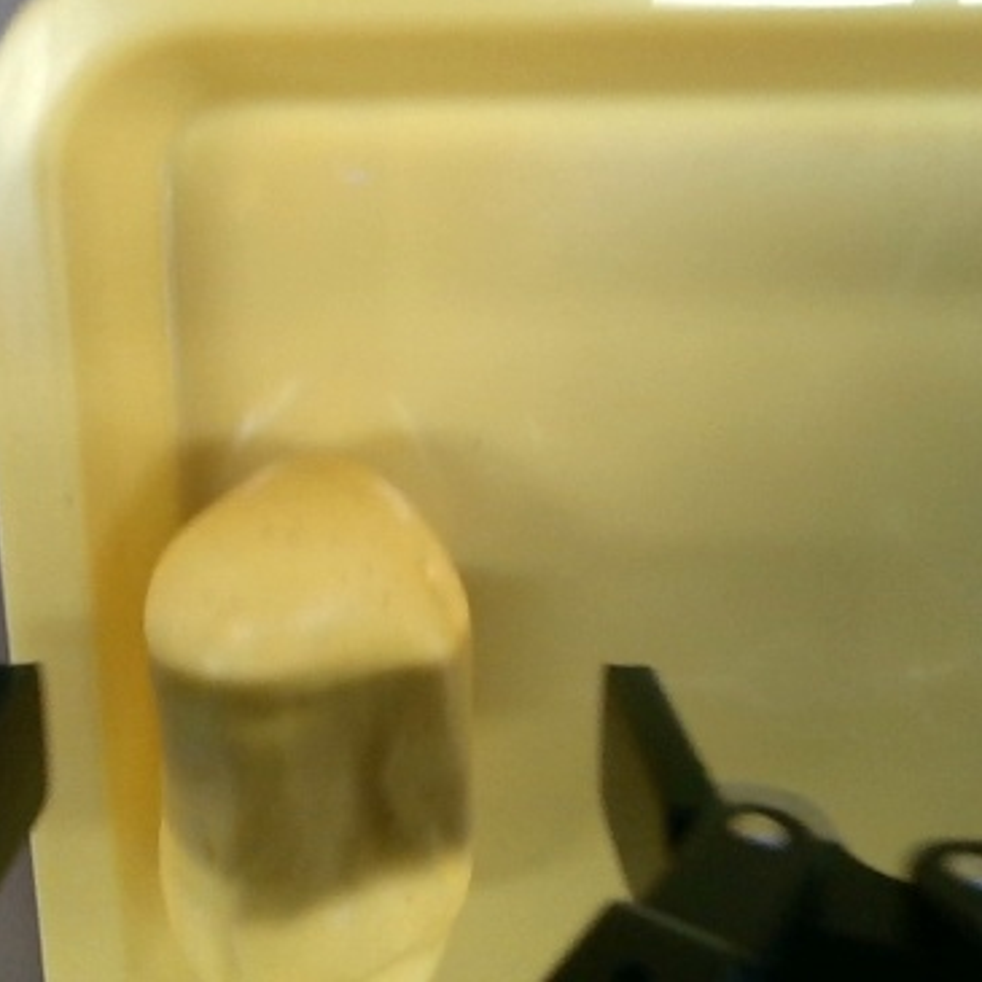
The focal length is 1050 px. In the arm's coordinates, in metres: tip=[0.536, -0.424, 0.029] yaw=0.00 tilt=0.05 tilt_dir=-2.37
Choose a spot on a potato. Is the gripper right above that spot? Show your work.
Potato: at (308, 690)
Where the gripper would land: (324, 741)
Offset right in the image: about -0.001 m
Offset up in the image: about 0.013 m
Image right, in the arm's axes = (cos(yaw), sin(yaw)) = (cos(0.00), sin(0.00)) = (1.000, 0.000)
Image up, in the arm's axes = (-sin(yaw), cos(yaw)) = (0.000, 1.000)
Move = offset right * image right + offset up * image up = -0.001 * (1.000, 0.000) + 0.013 * (0.000, 1.000) = (-0.001, 0.013) m
New position = tip + move = (0.536, -0.424) + (-0.001, 0.013) = (0.535, -0.411) m
Distance to move = sqrt((-0.001)^2 + 0.013^2) = 0.013 m
Lined up (within 0.02 m)? 0.013 < 0.02, so yes
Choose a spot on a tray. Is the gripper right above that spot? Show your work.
Tray: at (733, 367)
Where the gripper would land: (324, 741)
Offset right in the image: about 0.073 m
Offset up in the image: about 0.054 m
Image right, in the arm's axes = (cos(yaw), sin(yaw)) = (cos(0.00), sin(0.00)) = (1.000, 0.000)
Image up, in the arm's axes = (-sin(yaw), cos(yaw)) = (0.000, 1.000)
Move = offset right * image right + offset up * image up = 0.073 * (1.000, 0.000) + 0.054 * (0.000, 1.000) = (0.073, 0.054) m
New position = tip + move = (0.536, -0.424) + (0.073, 0.054) = (0.609, -0.370) m
Distance to move = sqrt(0.073^2 + 0.054^2) = 0.091 m
Lined up (within 0.02 m)? 0.091 >= 0.02, so no
